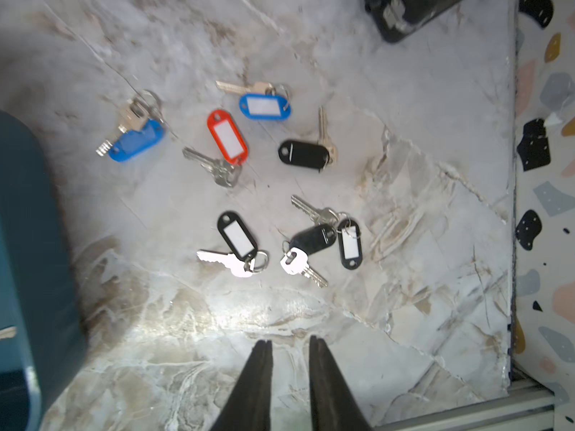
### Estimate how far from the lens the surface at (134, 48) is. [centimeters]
20.6cm

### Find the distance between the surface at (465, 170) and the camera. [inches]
10.1in

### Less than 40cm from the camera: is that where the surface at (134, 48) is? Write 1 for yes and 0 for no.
1

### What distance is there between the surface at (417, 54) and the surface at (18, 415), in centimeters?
45.1cm

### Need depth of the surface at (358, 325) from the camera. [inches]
10.0in

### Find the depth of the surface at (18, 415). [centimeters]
19.2cm

